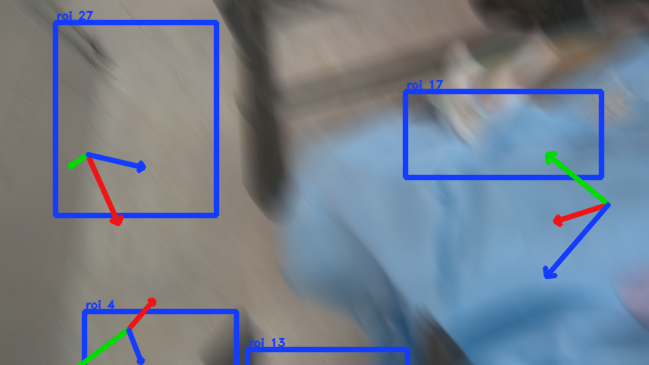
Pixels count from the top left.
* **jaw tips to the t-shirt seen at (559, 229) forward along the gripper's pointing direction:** 2.3 inches.
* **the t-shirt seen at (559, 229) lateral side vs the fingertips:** Right.
